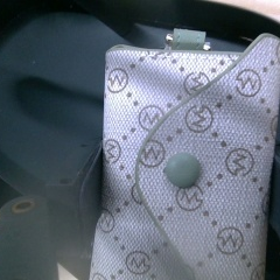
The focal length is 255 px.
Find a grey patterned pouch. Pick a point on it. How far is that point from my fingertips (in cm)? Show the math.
Where the fingertips would meet: at (175, 154), depth ≈ 11.2 cm
Grey patterned pouch: at (189, 169), depth ≈ 7.8 cm
Forward = object depth - fingertip depth = 7.8 - 11.2 = -3.4 cm
Right of the fingertips ≈ 0.2 cm
Down from the fingertips ≈ 0.3 cm
Straight-line distance = √(forward² + right² + down²) = √((-3.4)² + 0.2² + 0.3²) = 3.4 cm
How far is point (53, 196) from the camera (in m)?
0.067
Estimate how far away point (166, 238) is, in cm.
8.2
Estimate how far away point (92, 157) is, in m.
0.084
